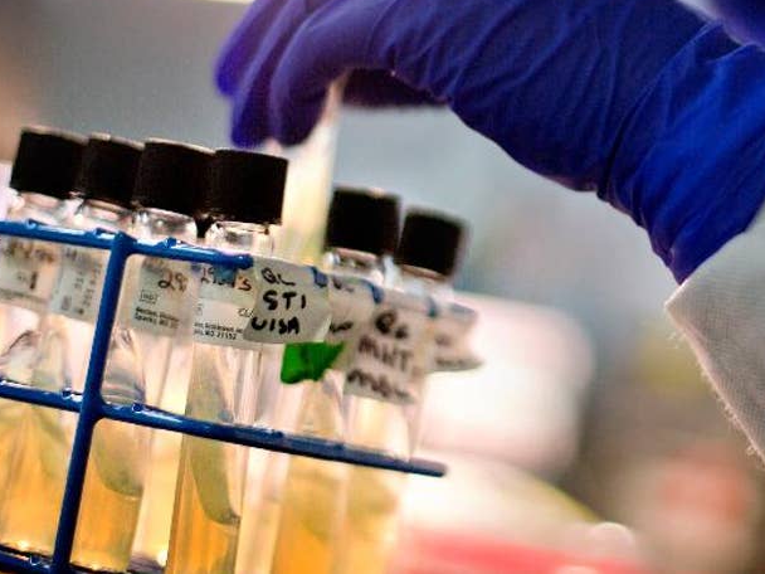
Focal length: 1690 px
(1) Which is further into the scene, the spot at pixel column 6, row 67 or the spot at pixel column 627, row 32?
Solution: spot at pixel column 6, row 67
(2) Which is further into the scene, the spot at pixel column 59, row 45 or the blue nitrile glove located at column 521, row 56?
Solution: spot at pixel column 59, row 45
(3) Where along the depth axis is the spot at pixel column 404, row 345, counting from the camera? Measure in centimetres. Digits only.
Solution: 44.1
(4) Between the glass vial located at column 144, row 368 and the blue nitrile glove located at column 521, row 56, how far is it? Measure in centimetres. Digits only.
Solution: 12.5
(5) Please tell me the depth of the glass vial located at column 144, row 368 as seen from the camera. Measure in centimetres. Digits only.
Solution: 43.3
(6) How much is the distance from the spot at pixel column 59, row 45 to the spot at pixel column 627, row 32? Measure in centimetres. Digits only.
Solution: 24.8
